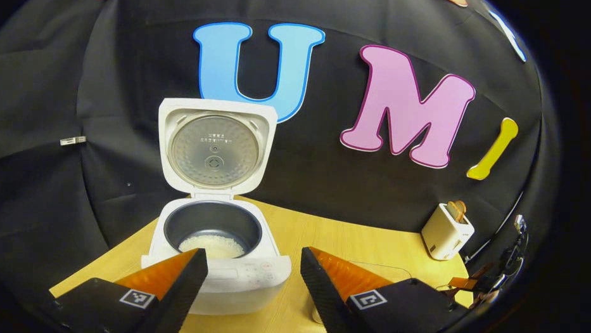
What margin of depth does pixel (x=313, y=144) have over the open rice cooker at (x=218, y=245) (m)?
0.088
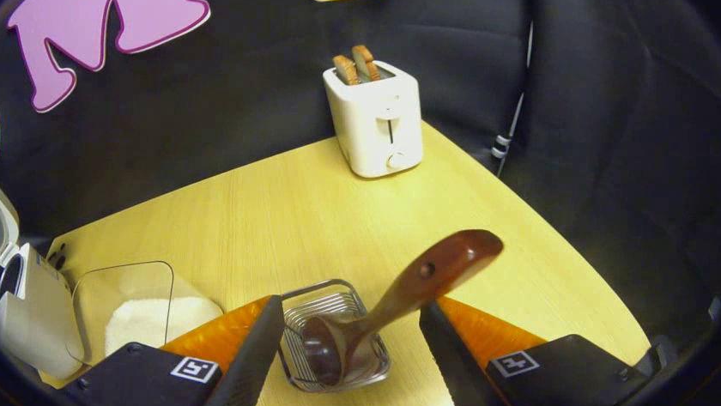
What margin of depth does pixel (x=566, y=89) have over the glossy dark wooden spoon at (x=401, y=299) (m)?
0.264
